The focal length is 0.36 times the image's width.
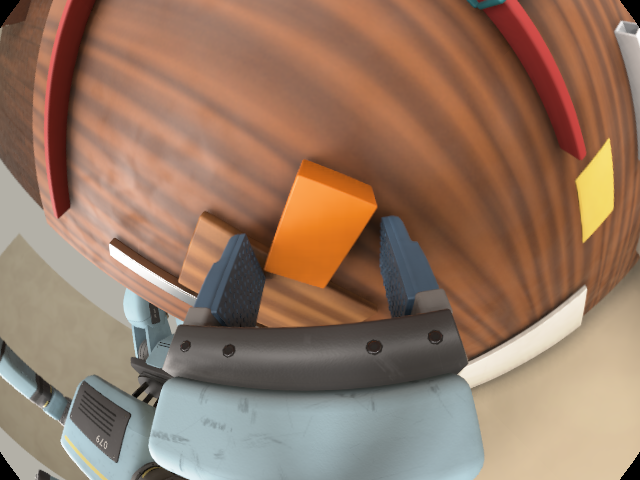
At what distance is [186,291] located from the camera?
166 mm

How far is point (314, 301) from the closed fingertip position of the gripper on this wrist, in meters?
0.05

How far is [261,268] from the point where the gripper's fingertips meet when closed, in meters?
0.04

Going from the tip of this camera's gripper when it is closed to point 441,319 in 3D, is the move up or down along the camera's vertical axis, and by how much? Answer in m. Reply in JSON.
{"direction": "down", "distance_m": 0.017}

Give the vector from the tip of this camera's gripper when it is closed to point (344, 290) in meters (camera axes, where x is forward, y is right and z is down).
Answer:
(0.025, 0.019, 0.028)

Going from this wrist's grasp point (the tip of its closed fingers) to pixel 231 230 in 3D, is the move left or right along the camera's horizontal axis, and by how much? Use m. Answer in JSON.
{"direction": "left", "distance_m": 0.049}

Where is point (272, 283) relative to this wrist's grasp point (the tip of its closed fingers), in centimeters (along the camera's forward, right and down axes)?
(1.8, -3.0, 2.2)

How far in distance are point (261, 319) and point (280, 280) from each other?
0.190ft

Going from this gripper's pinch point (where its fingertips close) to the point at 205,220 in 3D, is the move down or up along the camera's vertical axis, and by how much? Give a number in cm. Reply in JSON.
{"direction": "up", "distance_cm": 1.8}

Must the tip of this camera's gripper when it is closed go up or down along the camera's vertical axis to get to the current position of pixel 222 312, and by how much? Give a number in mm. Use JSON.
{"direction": "down", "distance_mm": 23}

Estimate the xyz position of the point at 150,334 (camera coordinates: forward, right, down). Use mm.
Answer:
(652, -634, 353)

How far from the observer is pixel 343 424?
42 millimetres

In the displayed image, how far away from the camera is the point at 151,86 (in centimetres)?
7.6

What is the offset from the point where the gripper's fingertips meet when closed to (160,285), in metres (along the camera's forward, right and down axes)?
(0.031, -0.134, 0.032)

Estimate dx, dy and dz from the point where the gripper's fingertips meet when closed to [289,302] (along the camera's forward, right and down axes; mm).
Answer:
(31, -20, 39)

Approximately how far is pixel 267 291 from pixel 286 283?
18 mm

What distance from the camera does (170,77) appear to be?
7.5 centimetres

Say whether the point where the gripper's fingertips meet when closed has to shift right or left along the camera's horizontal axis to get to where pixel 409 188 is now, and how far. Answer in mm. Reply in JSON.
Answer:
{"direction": "right", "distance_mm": 47}

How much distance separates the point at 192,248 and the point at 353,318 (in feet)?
0.42

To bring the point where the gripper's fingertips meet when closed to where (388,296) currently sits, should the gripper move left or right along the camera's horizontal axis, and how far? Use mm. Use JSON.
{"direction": "right", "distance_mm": 37}
